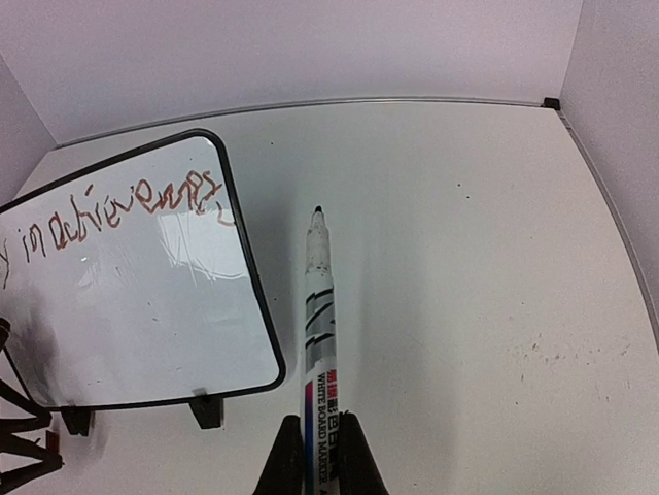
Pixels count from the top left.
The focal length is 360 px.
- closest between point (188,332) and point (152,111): point (188,332)
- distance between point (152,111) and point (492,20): 65 centimetres
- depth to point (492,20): 43 centimetres
